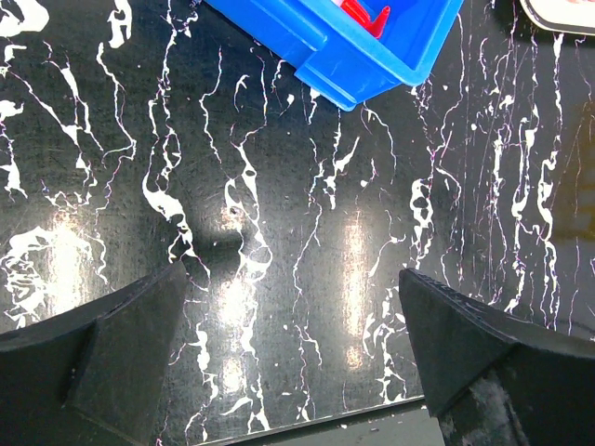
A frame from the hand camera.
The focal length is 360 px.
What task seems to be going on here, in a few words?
Possibly picking or placing items on a table
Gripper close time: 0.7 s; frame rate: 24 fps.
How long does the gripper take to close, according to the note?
The gripper takes 0.7 s to close.
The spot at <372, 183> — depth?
around 30.8 centimeters
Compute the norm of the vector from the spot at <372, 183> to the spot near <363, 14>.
around 12.6 centimeters
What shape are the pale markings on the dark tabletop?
They are thin, jagged, branching streaks like veins in marble.
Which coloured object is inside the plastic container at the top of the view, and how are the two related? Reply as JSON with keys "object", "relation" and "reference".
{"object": "red object", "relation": "in", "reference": "blue plastic bin"}
